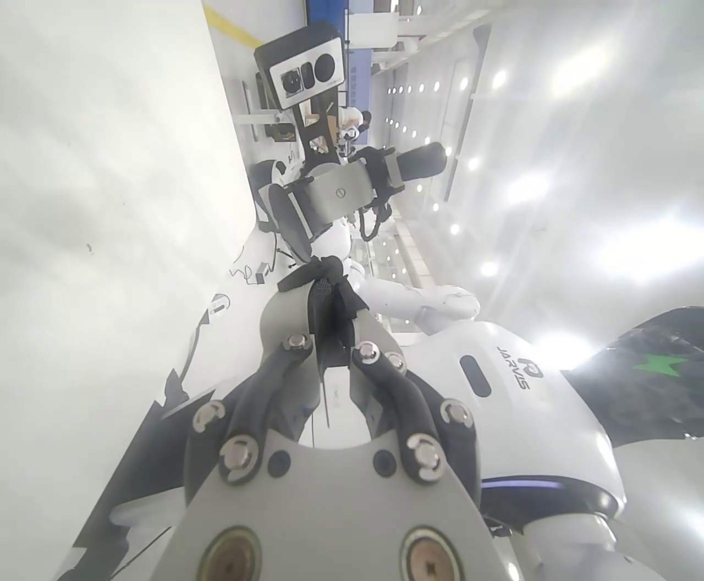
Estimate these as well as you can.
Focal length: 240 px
**Point <590, 76> or point <74, 15>: which one is nearer the camera?**
Closer: point <74, 15>

**Tell me the distance between the camera and point <518, 432>.**
Roughly 32cm from the viewpoint.

**whats closer to the camera point <66, 135> or point <467, 395>**
That's point <66, 135>.

**Which one is closer up, point <240, 43> or point <422, 126>?**
Point <240, 43> sits closer.

**Distance of point <422, 126> relative to point <518, 432>?**
Just about 769cm.

**How far apart are point <66, 135> and point <74, 15> in real space, point to point?**
Best guess: 13cm.

**In the actual world, point <590, 76> is how far from point <467, 395>?**
Around 521cm.

